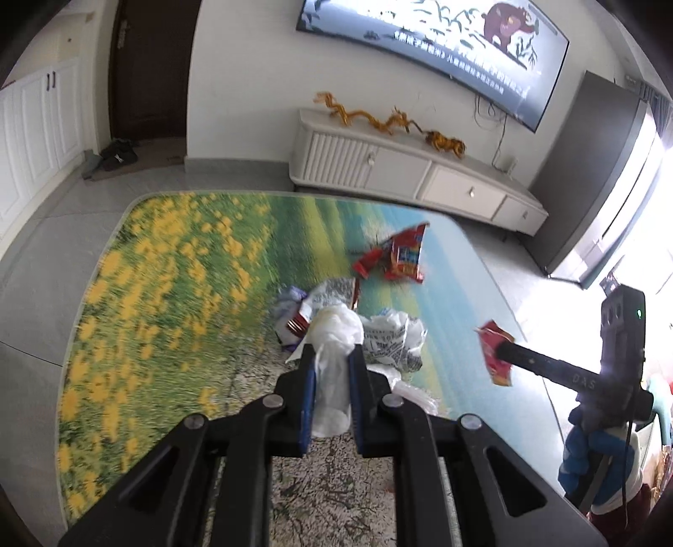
Give the depth of the white tissue wad at (337,333) relative to the camera. Measure in centimetres. Round it. Just the number.
12
depth check: the spot at pixel (126,356) vs the spot at pixel (438,140), which is farther
spot at pixel (438,140)
Estimate, in the real 3D scene, the distance from the white tissue wad at (337,333) to the spot at pixel (438,140). Measure in centimetres. Round it. Just the number.
138
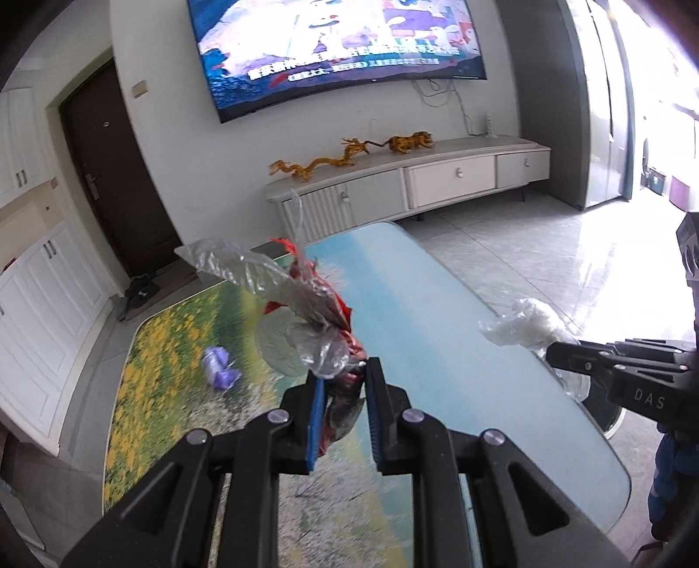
Give the depth of the purple wad at (221,369) relative to the camera. Measure in centimetres. Round it. Just the number.
29
depth check: the spot at pixel (293,145) vs the picture-printed table at (415,315), which is farther
spot at pixel (293,145)
Estimate, in the real 3D scene, the distance from the picture-printed table at (415,315) to the purple wad at (221,369). Measure in centimetres. Round it. Just the number.
25
